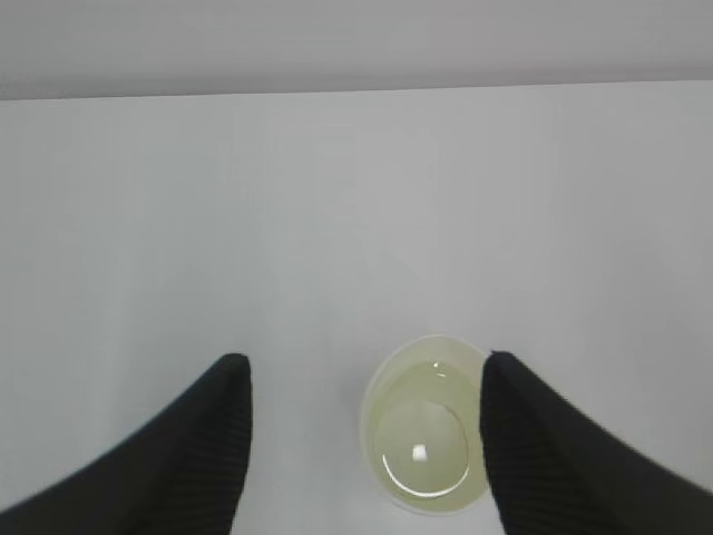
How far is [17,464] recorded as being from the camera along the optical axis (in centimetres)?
31.0

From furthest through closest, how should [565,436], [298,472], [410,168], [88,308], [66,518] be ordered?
[410,168]
[88,308]
[298,472]
[565,436]
[66,518]

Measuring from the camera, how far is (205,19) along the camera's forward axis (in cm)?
42.7

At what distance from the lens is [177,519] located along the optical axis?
3.04 inches

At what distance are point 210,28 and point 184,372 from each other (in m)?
0.268

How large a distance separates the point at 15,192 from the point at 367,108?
0.278 meters

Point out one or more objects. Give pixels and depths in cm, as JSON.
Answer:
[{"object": "paper cup", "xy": [429, 440], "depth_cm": 31.3}]

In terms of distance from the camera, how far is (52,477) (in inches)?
12.07

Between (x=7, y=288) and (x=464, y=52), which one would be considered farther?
(x=464, y=52)

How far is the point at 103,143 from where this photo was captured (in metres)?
0.438

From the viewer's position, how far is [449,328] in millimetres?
360

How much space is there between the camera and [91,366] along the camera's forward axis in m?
0.341

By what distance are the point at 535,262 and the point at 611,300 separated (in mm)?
54

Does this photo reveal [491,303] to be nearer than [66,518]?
No

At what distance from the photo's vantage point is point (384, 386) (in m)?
0.269

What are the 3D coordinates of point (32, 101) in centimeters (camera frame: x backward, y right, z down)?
(-46.1, -26.9, -12.3)

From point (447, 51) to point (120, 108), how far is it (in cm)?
27.9

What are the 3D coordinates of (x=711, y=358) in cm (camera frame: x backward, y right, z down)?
(-35.3, 22.7, 7.0)
